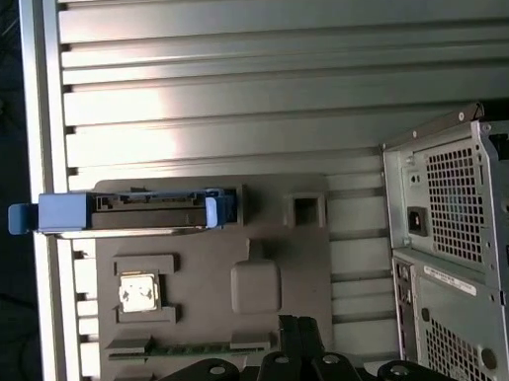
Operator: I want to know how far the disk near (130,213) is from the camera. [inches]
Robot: 8.5 inches
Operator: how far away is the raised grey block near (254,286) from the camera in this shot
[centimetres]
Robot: 22.8 centimetres
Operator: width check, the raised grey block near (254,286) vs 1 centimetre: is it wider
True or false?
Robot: True
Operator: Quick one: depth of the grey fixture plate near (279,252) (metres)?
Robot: 0.369 metres
